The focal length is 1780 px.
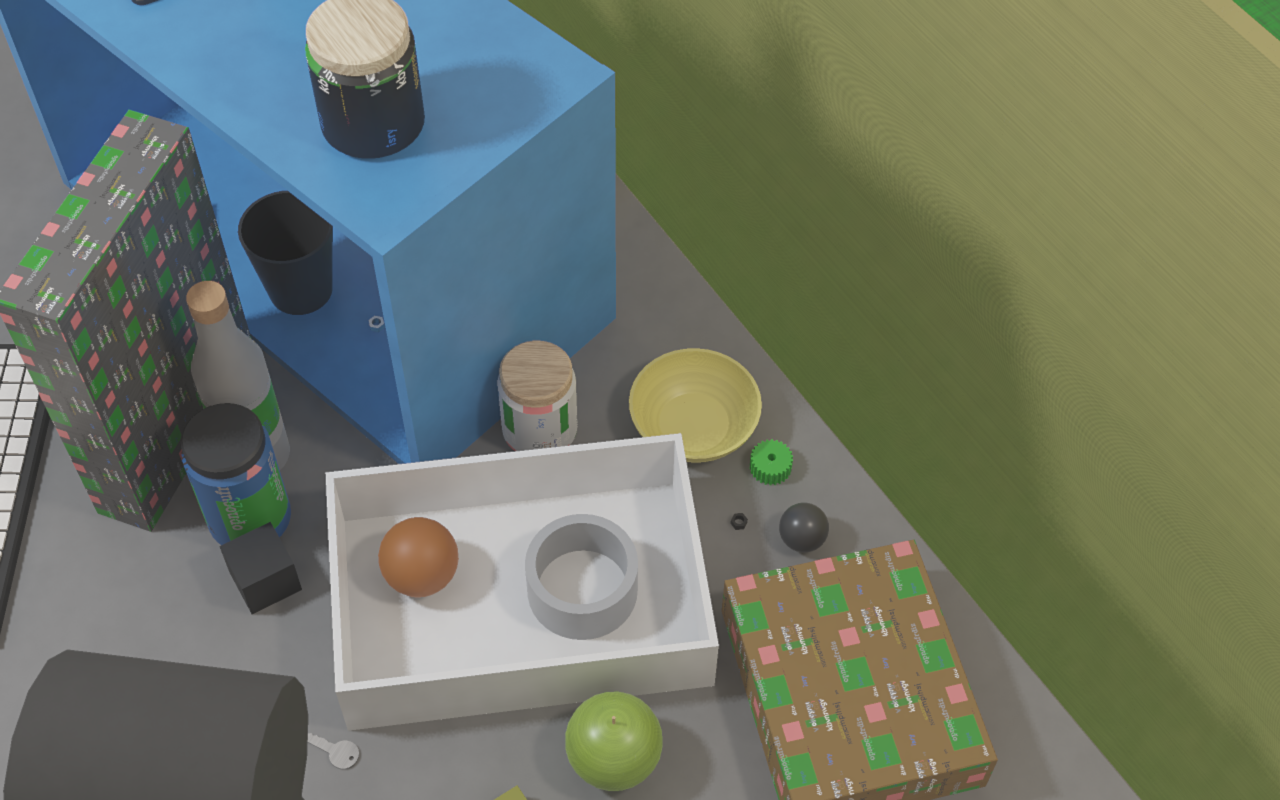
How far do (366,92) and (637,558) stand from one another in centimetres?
44.5

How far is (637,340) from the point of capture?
165.8 centimetres

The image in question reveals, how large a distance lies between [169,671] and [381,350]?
769 millimetres

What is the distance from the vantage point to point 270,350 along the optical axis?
5.359 feet

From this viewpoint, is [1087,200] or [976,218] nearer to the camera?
[1087,200]

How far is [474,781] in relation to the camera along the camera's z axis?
141.9cm

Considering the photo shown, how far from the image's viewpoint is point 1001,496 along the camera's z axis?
202.7 centimetres

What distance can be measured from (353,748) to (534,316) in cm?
39.4

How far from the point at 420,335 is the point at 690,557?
29.2 cm

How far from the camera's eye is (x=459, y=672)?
1389 mm

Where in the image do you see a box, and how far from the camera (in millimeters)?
(856, 680), 1408 millimeters

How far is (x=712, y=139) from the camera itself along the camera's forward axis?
88.76 inches

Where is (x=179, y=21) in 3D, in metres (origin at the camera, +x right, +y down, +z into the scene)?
(-0.369, -0.303, 1.428)

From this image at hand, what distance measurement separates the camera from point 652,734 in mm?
1380

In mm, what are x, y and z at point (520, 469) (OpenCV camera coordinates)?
(-101, 59, 1514)

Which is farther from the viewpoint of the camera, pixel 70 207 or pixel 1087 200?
pixel 1087 200

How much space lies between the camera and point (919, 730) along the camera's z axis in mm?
1385
